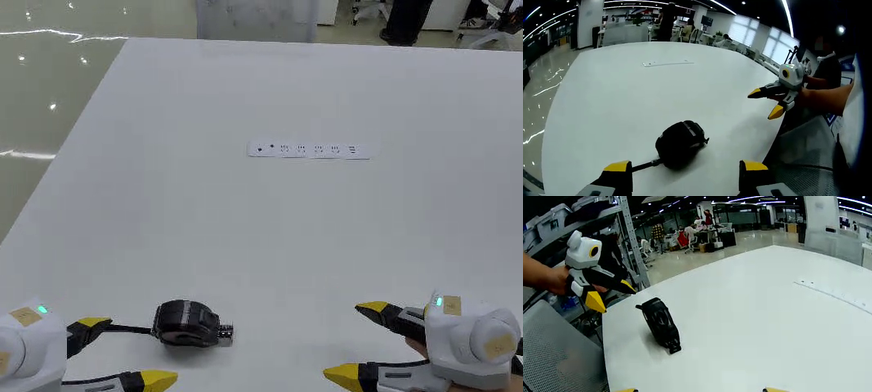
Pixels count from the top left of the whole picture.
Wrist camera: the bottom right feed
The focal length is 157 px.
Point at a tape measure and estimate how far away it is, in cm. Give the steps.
Location: (661, 323)
Edges: (647, 301), (678, 351)
Apparent span = sqrt((678 - 647)**2 + (351 - 301)**2) = 59 px
True span ~ 11.4 cm
Distance = focal length * true span / apparent span = 157 * 11.4 / 59 = 30.3 cm
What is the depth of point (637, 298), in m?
0.563
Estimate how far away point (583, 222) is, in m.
0.630
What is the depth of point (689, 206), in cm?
517.9
